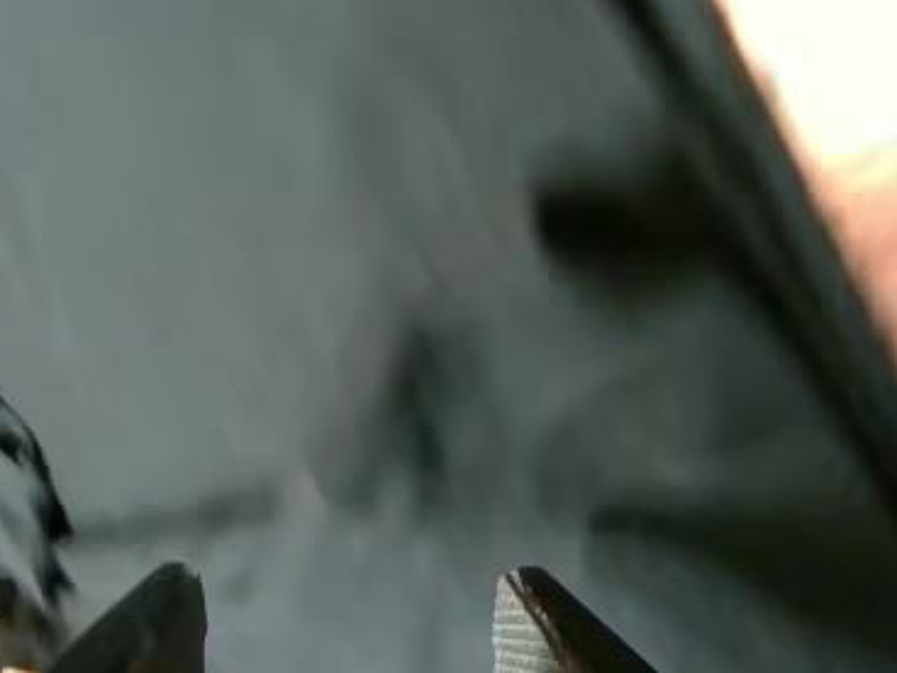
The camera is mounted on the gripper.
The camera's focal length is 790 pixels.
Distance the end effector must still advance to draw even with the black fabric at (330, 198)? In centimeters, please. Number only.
5.4
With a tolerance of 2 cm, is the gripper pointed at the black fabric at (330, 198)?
No
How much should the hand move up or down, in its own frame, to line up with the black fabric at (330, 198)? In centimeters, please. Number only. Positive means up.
3.5
